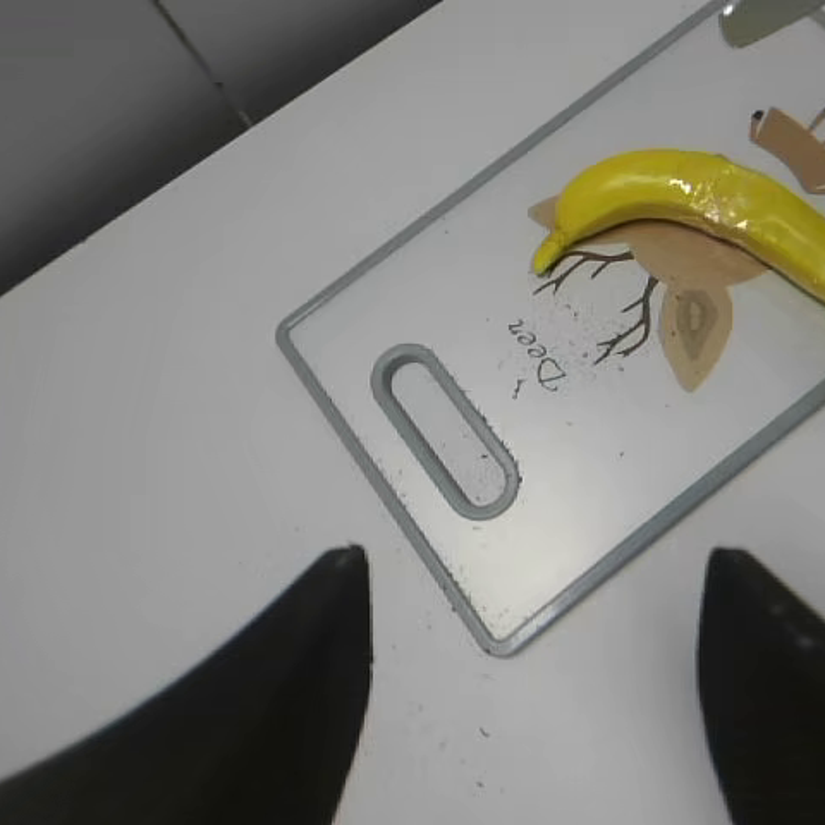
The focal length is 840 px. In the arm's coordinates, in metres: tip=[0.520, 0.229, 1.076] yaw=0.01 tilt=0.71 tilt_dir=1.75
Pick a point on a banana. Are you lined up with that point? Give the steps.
Banana: pixel (698, 189)
Spot straight below the gripper: (616, 663)
Gap right in the picture ≈ 0.049 m
Gap up in the picture ≈ 0.230 m
Picture right, in the arm's axes = (cos(yaw), sin(yaw)) = (cos(0.01), sin(0.01)) = (1.000, 0.010)
Picture up, in the arm's axes = (-sin(yaw), cos(yaw)) = (-0.010, 1.000)
Move = gap right × picture right + gap up × picture up = 0.049 × (1.000, 0.010) + 0.230 × (-0.010, 1.000) = (0.047, 0.230) m
Target = tip + move = (0.520, 0.229) + (0.047, 0.230) = (0.567, 0.459) m
Length of the move = √(0.047² + 0.230²) = 0.235 m
Lined up (within 0.02 m)? 0.235 ≥ 0.02, so no
